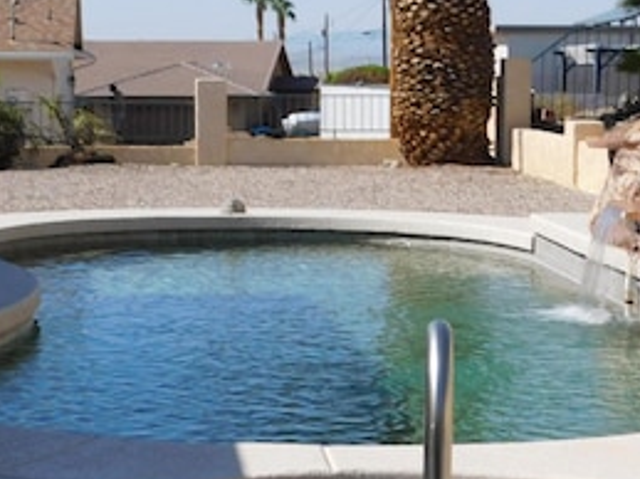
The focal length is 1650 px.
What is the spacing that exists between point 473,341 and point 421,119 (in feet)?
50.5

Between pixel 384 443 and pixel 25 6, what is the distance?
1237 inches

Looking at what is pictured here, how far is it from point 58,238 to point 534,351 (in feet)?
25.0

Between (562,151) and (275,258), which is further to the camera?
(562,151)

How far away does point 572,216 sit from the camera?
57.5 ft

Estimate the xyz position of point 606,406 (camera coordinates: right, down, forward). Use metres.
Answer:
(1.74, 1.02, 10.13)

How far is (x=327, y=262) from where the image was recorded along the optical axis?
671 inches

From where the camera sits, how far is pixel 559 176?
24629mm

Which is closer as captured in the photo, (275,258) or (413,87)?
(275,258)

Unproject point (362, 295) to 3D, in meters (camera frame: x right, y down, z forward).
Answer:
(0.37, 0.50, 14.79)

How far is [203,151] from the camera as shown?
91.9ft

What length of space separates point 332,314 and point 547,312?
179cm

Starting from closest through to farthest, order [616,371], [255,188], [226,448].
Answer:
1. [226,448]
2. [616,371]
3. [255,188]

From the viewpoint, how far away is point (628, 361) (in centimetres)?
1165

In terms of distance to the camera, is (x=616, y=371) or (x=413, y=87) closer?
(x=616, y=371)

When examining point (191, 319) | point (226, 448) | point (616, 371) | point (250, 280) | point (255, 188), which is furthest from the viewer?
point (255, 188)

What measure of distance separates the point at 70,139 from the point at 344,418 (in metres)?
19.2

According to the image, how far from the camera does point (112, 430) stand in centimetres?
926

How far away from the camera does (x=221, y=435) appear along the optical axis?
9.11 m

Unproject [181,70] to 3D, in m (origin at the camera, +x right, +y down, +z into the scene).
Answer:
(-5.03, -6.15, 59.67)

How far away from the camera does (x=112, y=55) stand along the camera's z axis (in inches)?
2521

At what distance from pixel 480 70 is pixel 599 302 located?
530 inches

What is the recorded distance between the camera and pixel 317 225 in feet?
62.8
